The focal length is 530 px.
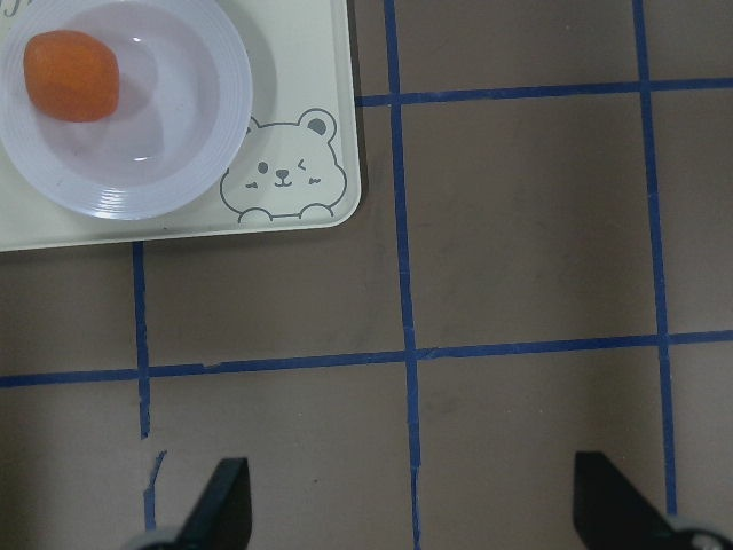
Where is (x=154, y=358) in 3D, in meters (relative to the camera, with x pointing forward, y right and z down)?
(0.480, -0.194, 0.075)

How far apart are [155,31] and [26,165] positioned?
0.17 metres

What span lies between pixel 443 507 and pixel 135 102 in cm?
46.6

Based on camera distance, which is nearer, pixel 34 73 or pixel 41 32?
pixel 34 73

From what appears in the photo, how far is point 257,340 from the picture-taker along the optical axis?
484 mm

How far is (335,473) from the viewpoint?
485mm

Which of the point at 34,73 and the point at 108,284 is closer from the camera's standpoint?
the point at 34,73

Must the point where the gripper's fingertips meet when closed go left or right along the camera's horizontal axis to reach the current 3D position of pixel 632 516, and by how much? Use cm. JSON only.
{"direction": "right", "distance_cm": 4.4}

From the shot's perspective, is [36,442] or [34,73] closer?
[34,73]

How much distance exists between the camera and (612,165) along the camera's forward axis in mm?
495

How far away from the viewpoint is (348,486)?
486mm

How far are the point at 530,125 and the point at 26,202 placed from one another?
0.47 m

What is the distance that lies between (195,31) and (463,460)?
0.46m

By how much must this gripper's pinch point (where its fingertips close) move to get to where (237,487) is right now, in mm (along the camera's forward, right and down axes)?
(-26, -45, -4)

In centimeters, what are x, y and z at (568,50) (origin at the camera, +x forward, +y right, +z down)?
(49.6, 18.6, -20.9)

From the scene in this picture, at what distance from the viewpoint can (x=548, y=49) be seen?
495mm

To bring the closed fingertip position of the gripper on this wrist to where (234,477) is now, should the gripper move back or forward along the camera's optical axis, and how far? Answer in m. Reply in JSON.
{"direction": "back", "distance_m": 0.026}

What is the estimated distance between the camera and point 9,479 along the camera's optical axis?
47.7 centimetres

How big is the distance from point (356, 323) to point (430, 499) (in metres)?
0.17

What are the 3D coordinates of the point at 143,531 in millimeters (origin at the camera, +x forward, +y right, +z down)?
(477, -202, 230)

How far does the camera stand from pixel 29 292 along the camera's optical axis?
48.2cm

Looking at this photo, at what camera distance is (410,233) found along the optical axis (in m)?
0.49

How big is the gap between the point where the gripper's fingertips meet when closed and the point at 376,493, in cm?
35.6

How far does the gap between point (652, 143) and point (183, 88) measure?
1.431 feet

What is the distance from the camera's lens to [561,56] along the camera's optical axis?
49.5 cm
